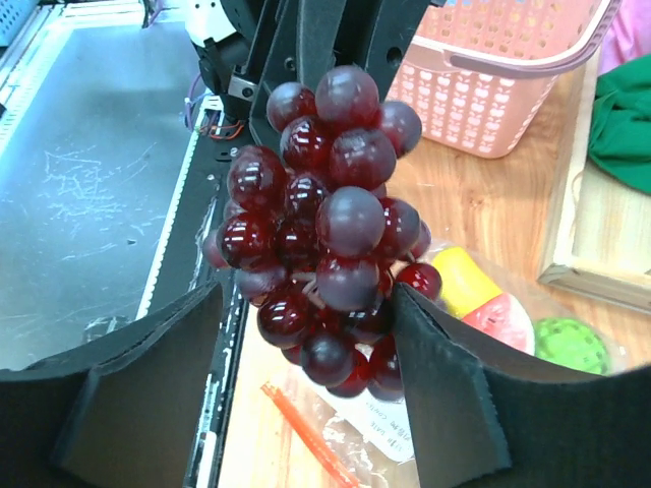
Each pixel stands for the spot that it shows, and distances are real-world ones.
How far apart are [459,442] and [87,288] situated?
0.55 m

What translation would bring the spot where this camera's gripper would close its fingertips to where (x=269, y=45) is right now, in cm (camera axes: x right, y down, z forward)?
(-2.1, -12.0, 5.2)

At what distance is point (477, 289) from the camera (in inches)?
15.48

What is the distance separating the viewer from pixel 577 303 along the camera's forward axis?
1.425 ft

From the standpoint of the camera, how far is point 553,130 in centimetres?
54.5

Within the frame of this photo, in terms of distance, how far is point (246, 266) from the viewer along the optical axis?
0.13 metres

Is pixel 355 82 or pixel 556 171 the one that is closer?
pixel 355 82

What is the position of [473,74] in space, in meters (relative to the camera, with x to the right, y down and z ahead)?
(0.161, -0.178, 0.418)

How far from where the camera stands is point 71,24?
814 millimetres

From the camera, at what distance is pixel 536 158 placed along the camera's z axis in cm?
52.7

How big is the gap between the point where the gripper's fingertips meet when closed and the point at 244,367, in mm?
332

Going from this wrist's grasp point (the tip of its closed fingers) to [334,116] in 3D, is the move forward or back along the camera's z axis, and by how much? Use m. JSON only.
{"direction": "back", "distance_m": 0.023}

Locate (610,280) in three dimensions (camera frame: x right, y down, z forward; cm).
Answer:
(28.9, 3.9, 39.3)

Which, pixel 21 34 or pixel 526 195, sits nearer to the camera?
pixel 526 195

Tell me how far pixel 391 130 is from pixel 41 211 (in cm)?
63.9

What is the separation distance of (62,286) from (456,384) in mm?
580

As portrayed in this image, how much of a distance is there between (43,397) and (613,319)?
0.51 metres

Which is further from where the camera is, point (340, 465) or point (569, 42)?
point (569, 42)

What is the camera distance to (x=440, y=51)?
0.41m

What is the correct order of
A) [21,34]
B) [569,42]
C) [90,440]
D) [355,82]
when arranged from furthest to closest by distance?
[21,34] → [569,42] → [355,82] → [90,440]

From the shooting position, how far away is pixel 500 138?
488 mm

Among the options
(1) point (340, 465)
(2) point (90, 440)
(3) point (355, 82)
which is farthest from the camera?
(1) point (340, 465)

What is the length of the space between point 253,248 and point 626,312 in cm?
46.5

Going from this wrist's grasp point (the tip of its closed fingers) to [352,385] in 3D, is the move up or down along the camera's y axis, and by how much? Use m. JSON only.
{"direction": "down", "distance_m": 0.033}

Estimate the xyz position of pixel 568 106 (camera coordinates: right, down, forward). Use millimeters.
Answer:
(347, -191, 553)

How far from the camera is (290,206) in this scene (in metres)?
0.13

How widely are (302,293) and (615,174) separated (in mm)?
515
